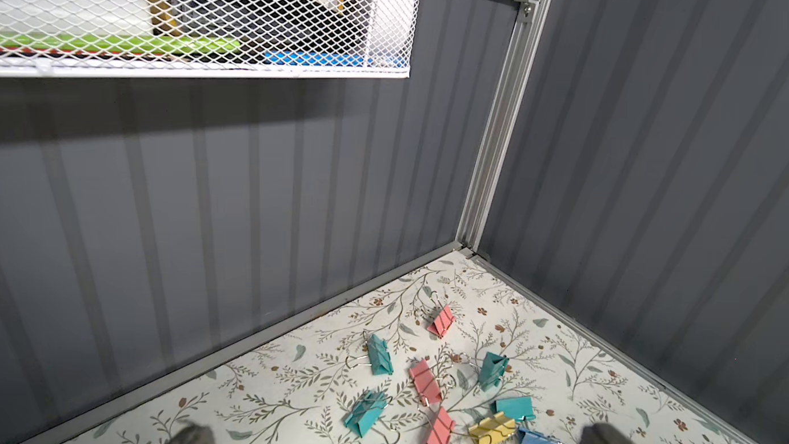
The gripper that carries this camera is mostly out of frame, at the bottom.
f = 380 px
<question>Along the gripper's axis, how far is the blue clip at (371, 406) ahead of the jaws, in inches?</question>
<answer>It's 9.6 inches.</answer>
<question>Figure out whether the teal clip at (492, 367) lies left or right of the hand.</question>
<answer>Right, as far as I can tell.</answer>
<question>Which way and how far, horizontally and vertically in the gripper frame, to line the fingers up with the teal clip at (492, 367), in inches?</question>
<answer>The gripper should go 5.0 inches right and 11.1 inches down.</answer>
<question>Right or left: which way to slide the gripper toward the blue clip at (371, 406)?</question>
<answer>Easy: left.</answer>
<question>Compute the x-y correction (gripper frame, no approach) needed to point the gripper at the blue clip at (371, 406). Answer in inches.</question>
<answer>Move 0.9 inches left and 11.2 inches down.</answer>
